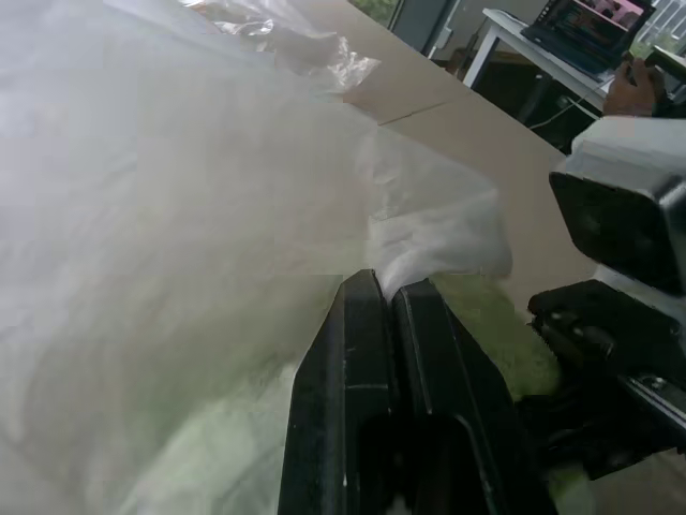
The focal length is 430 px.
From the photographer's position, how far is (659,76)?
0.835 m

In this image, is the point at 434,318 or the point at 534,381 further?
the point at 534,381

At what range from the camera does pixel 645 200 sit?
10.0 cm

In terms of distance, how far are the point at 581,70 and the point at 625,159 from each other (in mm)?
1231

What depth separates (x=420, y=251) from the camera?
0.094 meters

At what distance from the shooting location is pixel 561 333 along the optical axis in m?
0.128

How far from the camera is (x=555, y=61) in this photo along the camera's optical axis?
110.7 centimetres

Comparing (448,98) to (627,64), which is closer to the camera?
(448,98)

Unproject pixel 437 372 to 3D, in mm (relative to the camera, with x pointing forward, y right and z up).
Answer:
(62, 14, -17)

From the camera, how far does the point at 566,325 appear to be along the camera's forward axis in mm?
129

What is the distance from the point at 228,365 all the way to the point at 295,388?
0.030 m

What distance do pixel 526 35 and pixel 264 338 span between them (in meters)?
1.350

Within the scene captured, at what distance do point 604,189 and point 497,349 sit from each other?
0.051 metres

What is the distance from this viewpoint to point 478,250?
0.349 feet

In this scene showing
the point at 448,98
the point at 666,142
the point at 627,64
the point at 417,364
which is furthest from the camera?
the point at 627,64

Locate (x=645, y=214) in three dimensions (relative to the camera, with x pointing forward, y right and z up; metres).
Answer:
(0.103, 0.074, 0.011)

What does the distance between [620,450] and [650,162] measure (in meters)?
0.076

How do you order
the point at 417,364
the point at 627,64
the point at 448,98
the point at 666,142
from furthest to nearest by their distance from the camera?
the point at 627,64 → the point at 448,98 → the point at 666,142 → the point at 417,364

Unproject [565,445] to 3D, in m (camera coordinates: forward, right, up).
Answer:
(0.112, 0.060, -0.050)

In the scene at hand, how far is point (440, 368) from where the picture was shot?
0.206 ft

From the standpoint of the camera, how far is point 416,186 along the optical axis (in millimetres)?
120

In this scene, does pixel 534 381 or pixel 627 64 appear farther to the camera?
pixel 627 64
